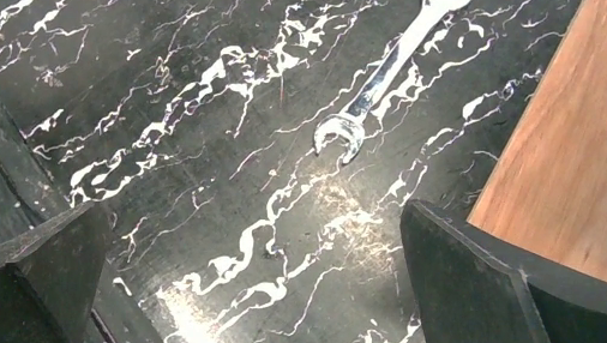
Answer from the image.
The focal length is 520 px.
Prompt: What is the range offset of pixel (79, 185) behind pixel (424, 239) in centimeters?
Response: 33.4

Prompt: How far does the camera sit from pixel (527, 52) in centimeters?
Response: 49.0

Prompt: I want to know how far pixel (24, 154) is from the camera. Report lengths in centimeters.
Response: 47.7

